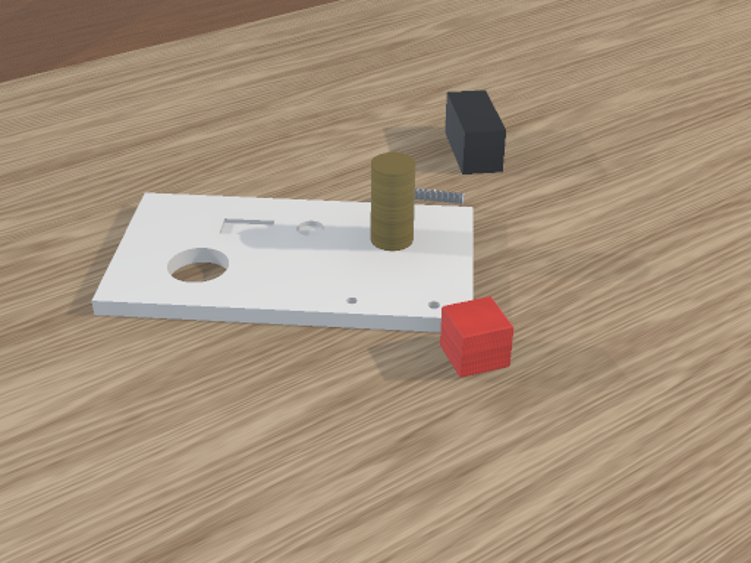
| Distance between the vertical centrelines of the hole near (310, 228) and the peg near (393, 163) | 5 centimetres |
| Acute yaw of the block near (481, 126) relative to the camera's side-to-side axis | 82° |
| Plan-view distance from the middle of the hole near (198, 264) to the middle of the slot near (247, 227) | 5 centimetres |
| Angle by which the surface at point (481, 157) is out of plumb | 0° |
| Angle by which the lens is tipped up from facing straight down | 55° |
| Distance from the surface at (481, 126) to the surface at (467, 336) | 23 centimetres |
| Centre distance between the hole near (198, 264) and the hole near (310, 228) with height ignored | 8 centimetres |
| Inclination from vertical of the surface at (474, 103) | 90° |
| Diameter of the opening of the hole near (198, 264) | 4 centimetres |
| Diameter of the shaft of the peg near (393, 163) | 3 centimetres |
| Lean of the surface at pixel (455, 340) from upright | 1° |
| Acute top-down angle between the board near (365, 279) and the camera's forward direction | 86° |
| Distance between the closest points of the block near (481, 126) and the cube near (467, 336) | 18 centimetres |
